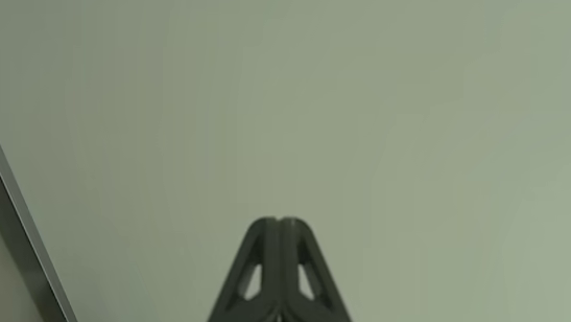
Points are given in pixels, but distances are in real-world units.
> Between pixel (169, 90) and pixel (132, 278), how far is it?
Best guess: 33.7 cm.
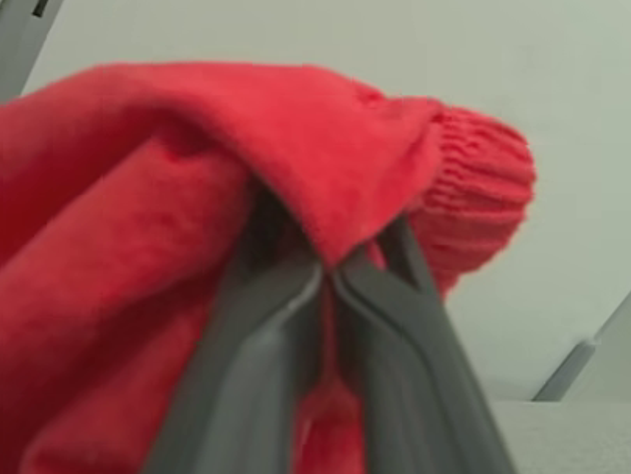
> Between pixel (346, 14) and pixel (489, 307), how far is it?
Best guess: 53.8 cm.
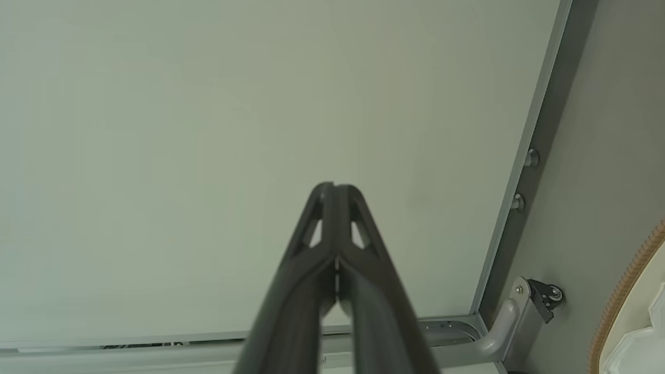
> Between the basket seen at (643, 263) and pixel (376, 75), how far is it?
Best guess: 41.7 cm.
